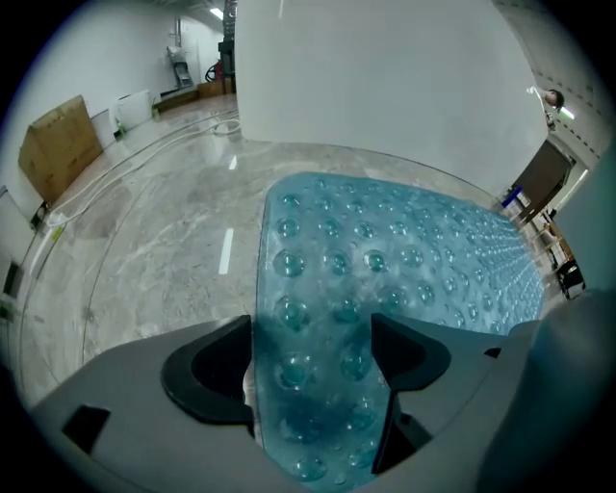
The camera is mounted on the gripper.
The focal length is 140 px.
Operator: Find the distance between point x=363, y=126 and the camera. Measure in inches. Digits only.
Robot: 10.3
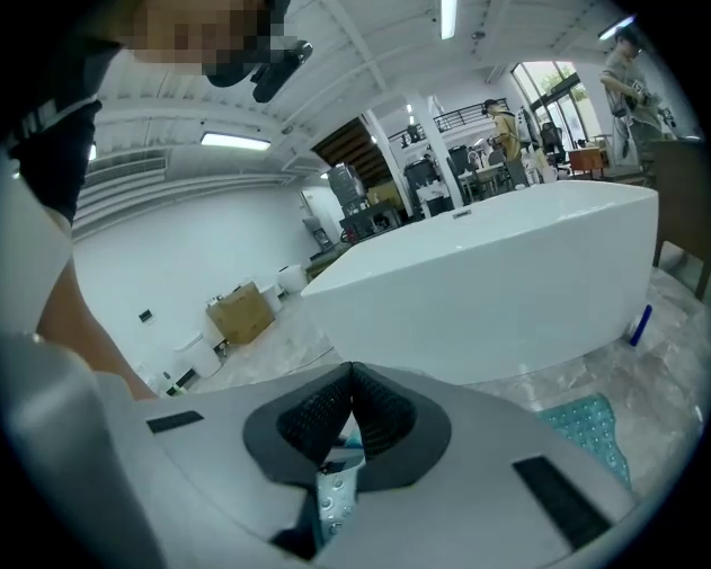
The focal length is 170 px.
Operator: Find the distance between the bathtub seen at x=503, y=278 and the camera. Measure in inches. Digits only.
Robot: 14.0
